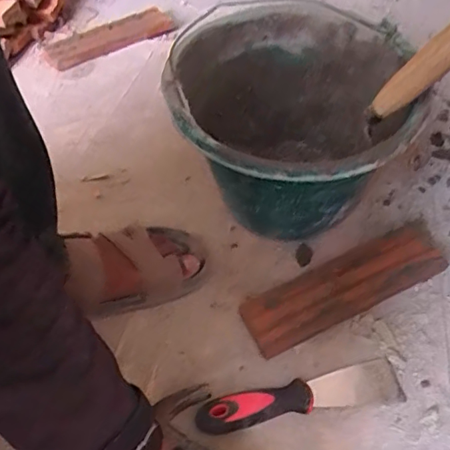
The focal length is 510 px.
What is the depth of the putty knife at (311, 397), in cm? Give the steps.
Opposite edges: (194, 416), (396, 378)
Real size parallel to the image plane ~ 19.8 cm
Apparent size = sqrt((396 - 194)**2 + (416 - 378)**2) = 206 px
Distance = focal length * real size / apparent size = 510 * 19.8 / 206 = 49.0 cm
